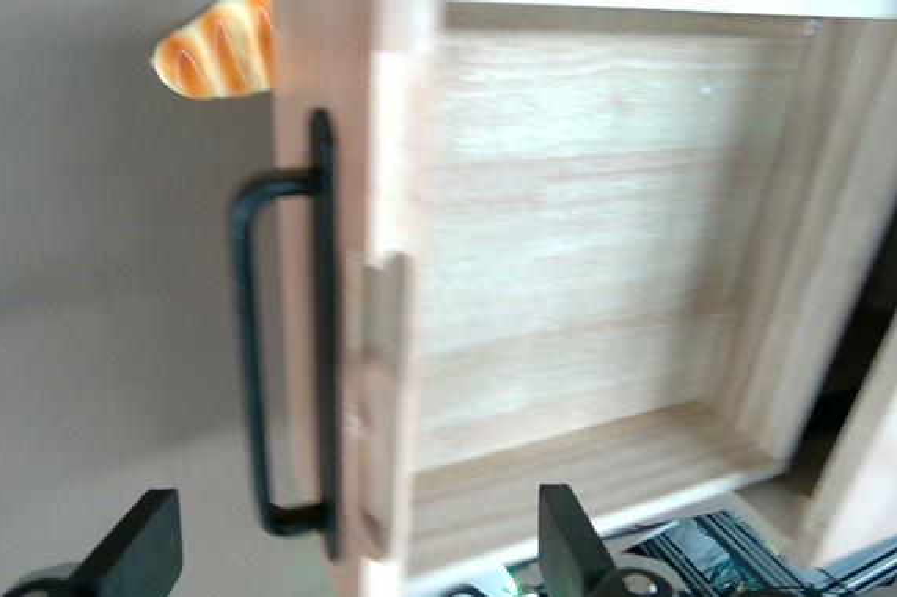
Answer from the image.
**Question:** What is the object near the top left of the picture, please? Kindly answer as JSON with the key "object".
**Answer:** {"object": "bread roll"}

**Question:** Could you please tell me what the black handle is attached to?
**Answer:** The black handle is attached to the front of the wooden drawer.

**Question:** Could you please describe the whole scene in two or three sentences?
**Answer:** An open, empty drawer made of light wood fills much of the view, with a black handle on its front. A bread roll with orange and cream stripes is at the top left against a plain grey surface. Two dark gripper fingers reach in from the bottom edge, and some metal framing and cables are visible at the lower right.

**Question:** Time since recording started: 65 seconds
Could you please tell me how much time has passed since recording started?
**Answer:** 65 seconds have passed since recording started.

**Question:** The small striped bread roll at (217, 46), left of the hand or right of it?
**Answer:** Looks like left.

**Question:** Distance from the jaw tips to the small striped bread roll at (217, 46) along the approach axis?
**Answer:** That'd be 258mm.

